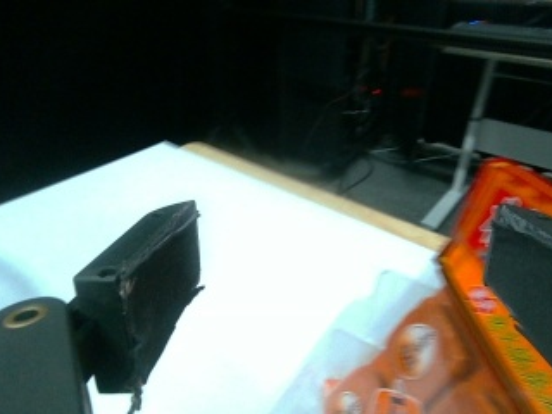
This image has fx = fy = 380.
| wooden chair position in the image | No wooden chair in view. |
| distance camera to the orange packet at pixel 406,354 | 23.7 cm. |
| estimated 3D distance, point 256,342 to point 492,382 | 24.1 cm. |
